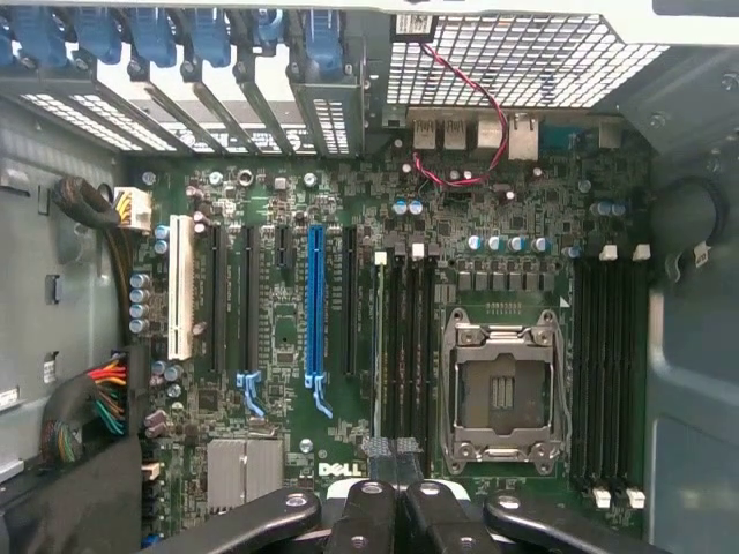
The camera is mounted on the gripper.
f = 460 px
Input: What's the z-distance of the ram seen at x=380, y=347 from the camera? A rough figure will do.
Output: 11 inches
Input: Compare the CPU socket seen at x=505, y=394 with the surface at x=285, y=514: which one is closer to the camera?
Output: The surface at x=285, y=514
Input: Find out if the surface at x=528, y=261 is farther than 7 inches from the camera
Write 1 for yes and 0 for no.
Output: 1
